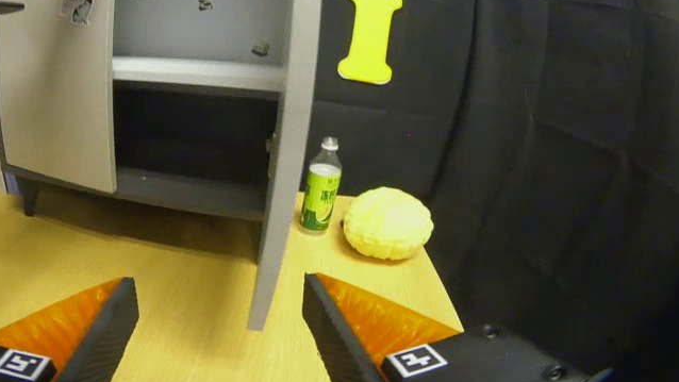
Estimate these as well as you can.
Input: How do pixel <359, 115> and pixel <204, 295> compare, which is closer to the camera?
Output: pixel <204, 295>
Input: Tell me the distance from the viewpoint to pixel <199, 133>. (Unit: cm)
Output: about 66.8 cm
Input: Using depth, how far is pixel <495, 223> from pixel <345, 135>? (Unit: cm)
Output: about 54.1 cm
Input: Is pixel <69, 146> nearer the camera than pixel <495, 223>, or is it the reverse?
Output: pixel <69, 146>
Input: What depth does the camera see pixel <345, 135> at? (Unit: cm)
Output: about 91.9 cm
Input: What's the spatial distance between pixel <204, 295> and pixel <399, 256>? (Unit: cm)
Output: about 35.1 cm
